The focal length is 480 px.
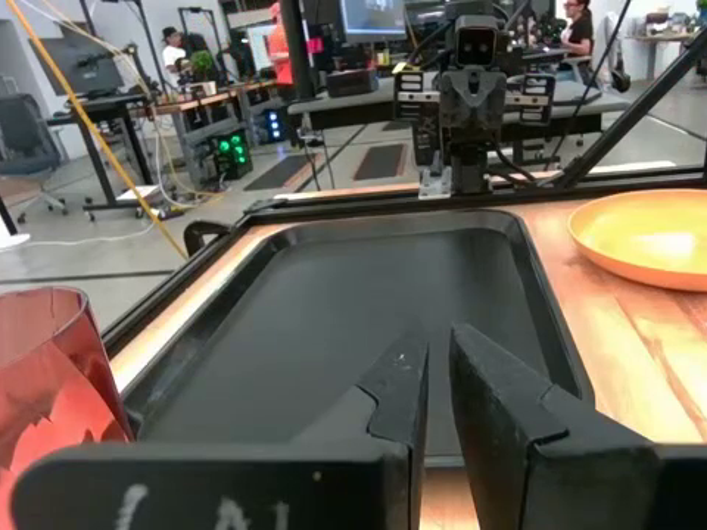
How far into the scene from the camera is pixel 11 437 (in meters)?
0.197

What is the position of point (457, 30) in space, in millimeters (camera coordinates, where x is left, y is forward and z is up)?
(-119, 535, 267)

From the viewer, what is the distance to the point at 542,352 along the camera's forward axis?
15.12 inches

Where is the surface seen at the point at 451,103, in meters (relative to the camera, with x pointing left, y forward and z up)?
(-0.111, 0.528, 0.181)

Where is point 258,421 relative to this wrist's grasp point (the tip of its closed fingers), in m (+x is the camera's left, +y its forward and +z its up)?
(0.094, 0.273, -0.103)

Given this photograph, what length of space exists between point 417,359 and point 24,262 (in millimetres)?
4914

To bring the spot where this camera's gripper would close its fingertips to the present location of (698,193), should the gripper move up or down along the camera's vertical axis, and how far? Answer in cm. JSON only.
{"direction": "up", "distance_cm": 11.3}

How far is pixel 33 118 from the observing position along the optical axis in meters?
5.401

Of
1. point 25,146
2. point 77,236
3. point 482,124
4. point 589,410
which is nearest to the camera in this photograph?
point 589,410

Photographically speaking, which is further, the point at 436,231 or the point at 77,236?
the point at 77,236

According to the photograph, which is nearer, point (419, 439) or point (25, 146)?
point (419, 439)

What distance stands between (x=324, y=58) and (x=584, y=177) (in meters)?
0.712

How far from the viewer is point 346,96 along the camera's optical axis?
3.761 ft

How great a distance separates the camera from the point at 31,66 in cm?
583.8

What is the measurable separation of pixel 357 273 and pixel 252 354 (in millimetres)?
184

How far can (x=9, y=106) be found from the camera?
5311 millimetres

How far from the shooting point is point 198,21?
5746 mm

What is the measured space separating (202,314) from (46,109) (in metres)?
6.623

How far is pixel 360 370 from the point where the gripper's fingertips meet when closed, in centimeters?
31.6

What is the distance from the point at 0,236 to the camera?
16.022 feet

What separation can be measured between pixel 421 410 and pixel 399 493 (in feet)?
0.083

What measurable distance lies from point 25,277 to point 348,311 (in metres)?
4.078

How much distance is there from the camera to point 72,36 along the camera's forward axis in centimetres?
467.2

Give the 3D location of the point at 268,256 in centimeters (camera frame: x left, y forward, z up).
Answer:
(12.0, 70.7, 1.1)

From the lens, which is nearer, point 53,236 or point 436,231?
point 436,231

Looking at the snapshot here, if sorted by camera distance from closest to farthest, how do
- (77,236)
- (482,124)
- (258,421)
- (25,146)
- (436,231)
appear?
(258,421)
(482,124)
(436,231)
(77,236)
(25,146)

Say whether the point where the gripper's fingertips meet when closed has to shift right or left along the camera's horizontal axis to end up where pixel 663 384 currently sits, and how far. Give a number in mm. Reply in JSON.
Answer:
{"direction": "right", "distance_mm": 206}
